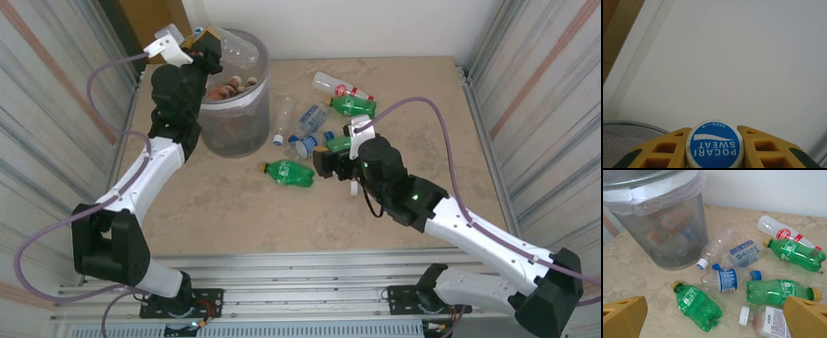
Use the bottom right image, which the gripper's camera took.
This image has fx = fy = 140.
(1) Which sits closer to the camera, pixel (763,184) or pixel (692,224), in this frame? Use a full sentence.
Solution: In this photo, of pixel (763,184) and pixel (692,224), the one closer to the camera is pixel (692,224).
(2) Which sits closer to the camera, pixel (736,286) or pixel (790,198), in this frame? Use a full sentence.
Solution: In this photo, of pixel (736,286) and pixel (790,198), the one closer to the camera is pixel (736,286).
(3) Which sits closer to the camera, pixel (644,202) or pixel (667,317), in this frame? Use a full sentence.
Solution: In this photo, of pixel (644,202) and pixel (667,317), the one closer to the camera is pixel (644,202).
(4) Estimate the camera's range to the bin @ (662,233). (Unit: inches) Use a full sentence.
Solution: Looking through the camera, the bin @ (662,233) is about 13.0 inches away.
(5) Can you estimate how far pixel (667,317) is from pixel (644,202)? (Unit: inches) Tell me briefly.
Solution: The estimated distance from pixel (667,317) to pixel (644,202) is 10.9 inches.
(6) dist pixel (763,184) to the bin @ (662,233)? (Unit: inches) Use a full sentence.
Solution: Pixel (763,184) and the bin @ (662,233) sit about 17.5 inches from each other.
(7) From this vantage point, how far off is pixel (759,277)? (Unit: inches) Use a full sentence.
Solution: From the viewpoint of this photo, pixel (759,277) is 14.1 inches away.
